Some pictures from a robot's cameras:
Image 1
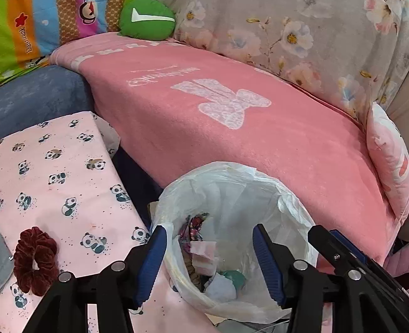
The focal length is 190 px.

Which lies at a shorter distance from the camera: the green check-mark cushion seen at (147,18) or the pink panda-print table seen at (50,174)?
the pink panda-print table
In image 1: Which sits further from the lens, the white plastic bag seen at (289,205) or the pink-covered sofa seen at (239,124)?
the pink-covered sofa
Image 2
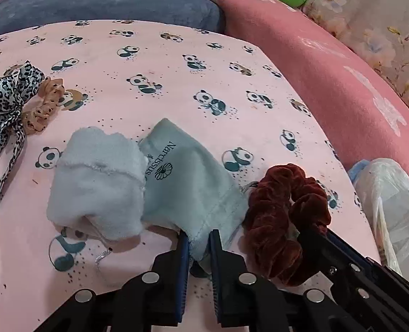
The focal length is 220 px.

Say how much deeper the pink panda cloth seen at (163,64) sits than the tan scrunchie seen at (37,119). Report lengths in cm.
about 10.2 centimetres
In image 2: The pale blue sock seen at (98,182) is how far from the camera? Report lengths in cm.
about 9.5 centimetres
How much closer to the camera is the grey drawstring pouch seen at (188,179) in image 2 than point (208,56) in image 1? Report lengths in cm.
70.5 centimetres
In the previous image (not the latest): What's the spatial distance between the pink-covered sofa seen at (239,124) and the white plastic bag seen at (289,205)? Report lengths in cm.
about 20.2 centimetres
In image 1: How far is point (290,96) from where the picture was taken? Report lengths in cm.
about 66.1 centimetres
